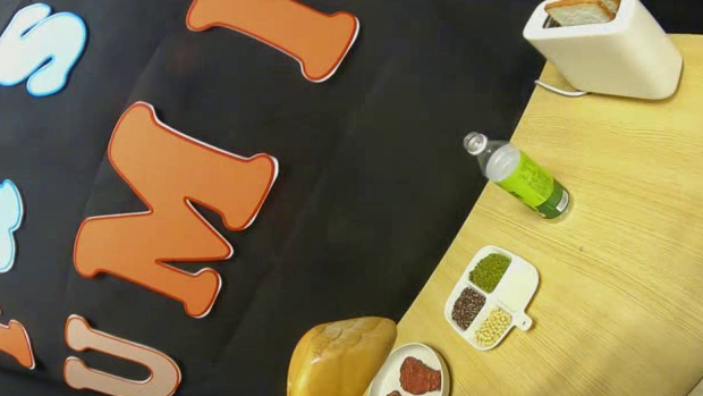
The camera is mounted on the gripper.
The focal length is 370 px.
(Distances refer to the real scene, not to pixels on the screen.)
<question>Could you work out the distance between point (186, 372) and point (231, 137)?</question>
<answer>About 0.601 metres</answer>
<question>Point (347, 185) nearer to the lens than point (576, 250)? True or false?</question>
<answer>False</answer>
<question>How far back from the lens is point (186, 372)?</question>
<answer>About 0.675 metres</answer>
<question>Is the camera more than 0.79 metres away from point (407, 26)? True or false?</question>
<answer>False</answer>
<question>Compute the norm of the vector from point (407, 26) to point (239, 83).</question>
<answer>About 0.340 metres</answer>
